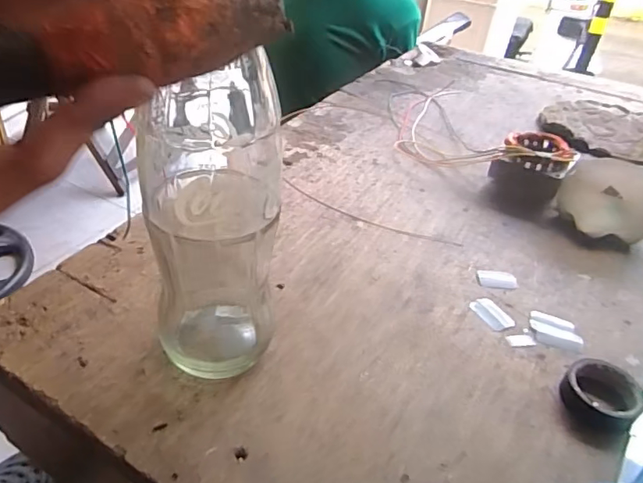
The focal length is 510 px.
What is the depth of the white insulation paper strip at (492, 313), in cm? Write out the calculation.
Edges: (475, 300), (507, 329)
Actual size ≈ 3.5 cm
Size in the image = √((507 − 475)² + (329 − 300)²) = 43 px
Depth = focal length × actual size / size in the image = 510 × 3.5 / 43 = 41.5 cm
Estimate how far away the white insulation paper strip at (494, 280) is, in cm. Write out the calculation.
Edges: (476, 278), (517, 281)
Actual size ≈ 3.6 cm
Size in the image = √((517 − 476)² + (281 − 278)²) = 41 px
Depth = focal length × actual size / size in the image = 510 × 3.6 / 41 = 44.8 cm
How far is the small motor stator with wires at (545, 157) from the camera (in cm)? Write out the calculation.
Edges: (504, 140), (575, 162)
Actual size ≈ 8.3 cm
Size in the image = √((575 − 504)² + (162 − 140)²) = 74 px
Depth = focal length × actual size / size in the image = 510 × 8.3 / 74 = 57.2 cm
